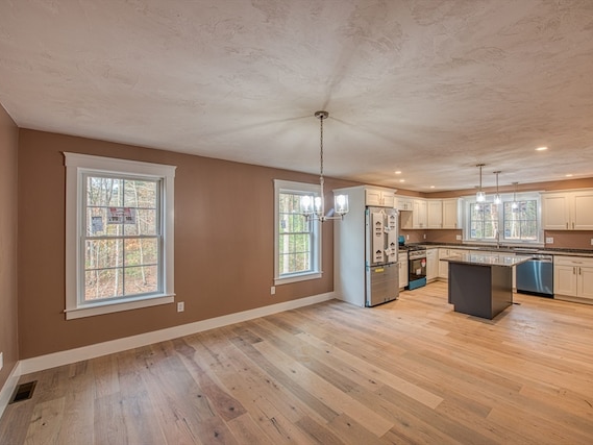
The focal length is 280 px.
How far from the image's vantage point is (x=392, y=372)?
9.23 feet

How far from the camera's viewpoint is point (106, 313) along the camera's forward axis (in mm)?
3366

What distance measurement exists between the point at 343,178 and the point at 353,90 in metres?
3.89

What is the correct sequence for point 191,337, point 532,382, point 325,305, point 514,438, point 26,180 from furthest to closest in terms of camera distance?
point 325,305 → point 191,337 → point 26,180 → point 532,382 → point 514,438

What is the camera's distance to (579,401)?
225cm

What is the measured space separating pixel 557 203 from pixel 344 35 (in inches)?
266

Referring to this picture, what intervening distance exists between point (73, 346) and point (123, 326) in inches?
18.6

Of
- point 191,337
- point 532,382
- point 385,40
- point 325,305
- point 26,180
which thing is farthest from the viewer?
point 325,305

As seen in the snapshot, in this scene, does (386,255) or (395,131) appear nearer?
(395,131)

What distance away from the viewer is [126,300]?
3.50 metres

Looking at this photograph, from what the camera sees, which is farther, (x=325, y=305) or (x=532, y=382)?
(x=325, y=305)

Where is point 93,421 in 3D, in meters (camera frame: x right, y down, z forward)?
(-1.57, 1.55, 2.26)

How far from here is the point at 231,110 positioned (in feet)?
8.06

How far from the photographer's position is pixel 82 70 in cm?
185

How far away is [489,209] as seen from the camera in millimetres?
6785

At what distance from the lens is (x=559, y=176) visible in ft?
17.5

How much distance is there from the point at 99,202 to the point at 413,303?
5.18m

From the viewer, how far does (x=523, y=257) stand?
5237 mm

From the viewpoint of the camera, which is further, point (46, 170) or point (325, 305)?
point (325, 305)

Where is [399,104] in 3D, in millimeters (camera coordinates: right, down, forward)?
(846, -960, 2242)

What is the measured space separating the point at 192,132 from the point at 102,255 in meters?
1.84

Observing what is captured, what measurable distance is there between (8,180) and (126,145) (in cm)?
115

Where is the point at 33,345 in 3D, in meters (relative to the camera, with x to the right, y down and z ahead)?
(-2.69, 1.27, 3.02)
